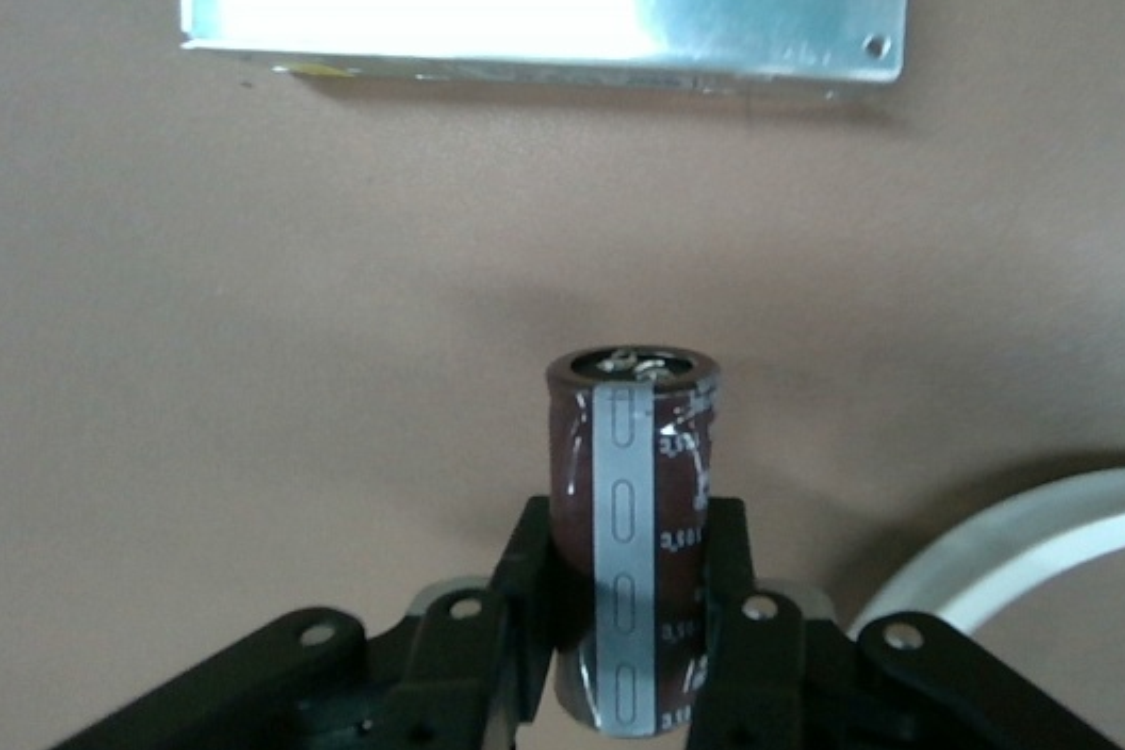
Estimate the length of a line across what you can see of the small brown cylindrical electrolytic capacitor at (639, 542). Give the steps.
Actual span ≈ 2.5 cm
Edges: (555, 542), (702, 542)
Apparent span = 702 - 555 = 147 px
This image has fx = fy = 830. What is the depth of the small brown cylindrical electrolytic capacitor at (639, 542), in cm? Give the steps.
Distance from the camera = focal length · actual span / apparent span = 830 · 2.5 / 147 = 14.1 cm
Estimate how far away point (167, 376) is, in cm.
19.4
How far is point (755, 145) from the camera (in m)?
0.19
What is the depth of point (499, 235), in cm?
18.9
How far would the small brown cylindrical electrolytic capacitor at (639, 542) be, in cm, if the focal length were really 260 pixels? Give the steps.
Distance from the camera = focal length · actual span / apparent span = 260 · 2.5 / 147 = 4.4 cm
